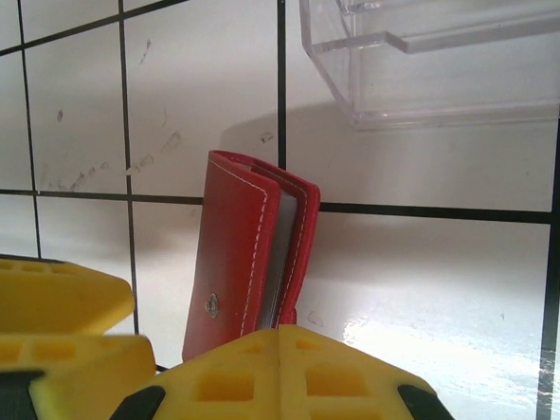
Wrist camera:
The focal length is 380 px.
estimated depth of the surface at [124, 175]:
21 centimeters
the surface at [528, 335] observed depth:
13 centimeters
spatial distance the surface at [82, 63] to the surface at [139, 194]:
9 centimeters
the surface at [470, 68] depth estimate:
13 centimeters
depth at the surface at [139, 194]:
21 centimeters
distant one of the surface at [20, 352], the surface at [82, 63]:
the surface at [82, 63]
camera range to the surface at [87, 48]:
22 centimeters
